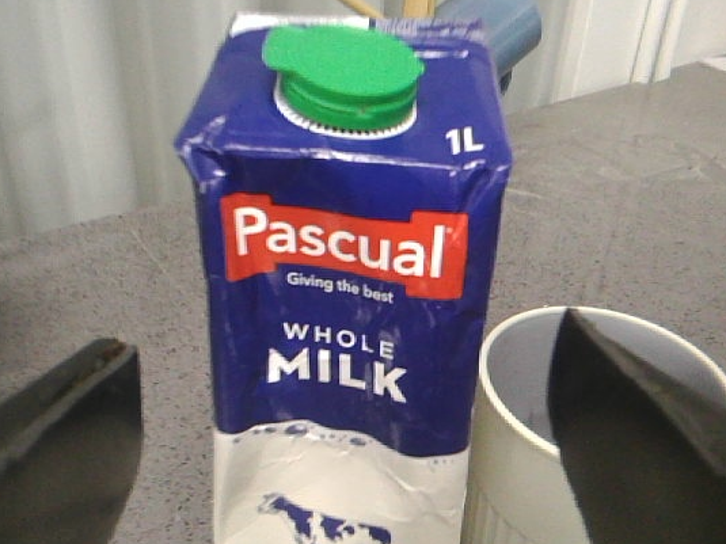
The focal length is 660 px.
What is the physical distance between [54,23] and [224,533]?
39.7 centimetres

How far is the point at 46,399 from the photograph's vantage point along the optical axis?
0.08 meters

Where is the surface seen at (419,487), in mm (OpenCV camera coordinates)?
(15, 56, 178)

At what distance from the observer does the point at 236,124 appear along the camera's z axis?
5.42 inches

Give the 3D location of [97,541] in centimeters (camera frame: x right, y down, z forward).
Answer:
(-3.5, 3.5, 8.9)

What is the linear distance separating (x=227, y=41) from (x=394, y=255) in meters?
0.07

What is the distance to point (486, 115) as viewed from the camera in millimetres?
143

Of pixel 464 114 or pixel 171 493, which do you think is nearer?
pixel 464 114

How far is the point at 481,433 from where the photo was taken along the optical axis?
0.21 meters

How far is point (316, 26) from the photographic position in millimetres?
153

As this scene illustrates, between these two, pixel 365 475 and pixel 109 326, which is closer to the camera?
pixel 365 475

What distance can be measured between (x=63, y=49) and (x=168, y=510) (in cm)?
33.9

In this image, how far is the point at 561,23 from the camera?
0.78m

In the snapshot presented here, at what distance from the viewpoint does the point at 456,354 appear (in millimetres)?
155

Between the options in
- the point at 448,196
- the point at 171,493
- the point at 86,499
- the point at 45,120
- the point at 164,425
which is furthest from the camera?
the point at 45,120

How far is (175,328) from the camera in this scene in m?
0.39

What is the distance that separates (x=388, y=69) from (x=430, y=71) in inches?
0.84

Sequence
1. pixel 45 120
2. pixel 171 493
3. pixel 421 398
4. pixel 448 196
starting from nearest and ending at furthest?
pixel 448 196, pixel 421 398, pixel 171 493, pixel 45 120

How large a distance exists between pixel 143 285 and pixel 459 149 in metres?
0.33

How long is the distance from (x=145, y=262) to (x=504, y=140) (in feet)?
1.16

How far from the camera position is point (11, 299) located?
403mm

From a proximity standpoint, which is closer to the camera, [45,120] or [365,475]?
[365,475]

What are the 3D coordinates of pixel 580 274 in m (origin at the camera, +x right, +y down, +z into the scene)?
(0.147, 0.001, 0.459)
